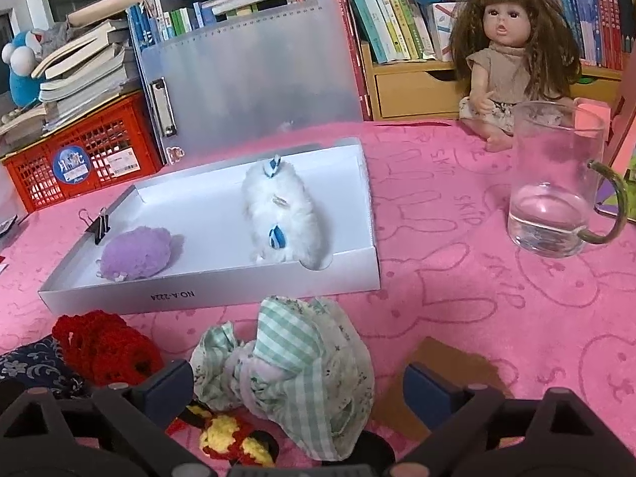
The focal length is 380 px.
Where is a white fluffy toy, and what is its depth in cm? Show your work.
Position in the image: (284, 220)
Edges: (273, 157), (291, 261)
Apparent size = √((291 − 273)² + (261 − 157)²) = 106 px
True size ≈ 7.0 cm
Depth = focal length × true size / apparent size = 380 × 7.0 / 106 = 25.1 cm
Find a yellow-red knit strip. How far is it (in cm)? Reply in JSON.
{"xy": [231, 433], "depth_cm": 16.0}
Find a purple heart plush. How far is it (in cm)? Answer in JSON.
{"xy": [136, 260], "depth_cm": 30.7}
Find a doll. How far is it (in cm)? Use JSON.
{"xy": [515, 41], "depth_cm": 35.8}
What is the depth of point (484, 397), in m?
0.082
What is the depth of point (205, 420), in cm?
17.1
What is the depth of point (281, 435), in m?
0.180
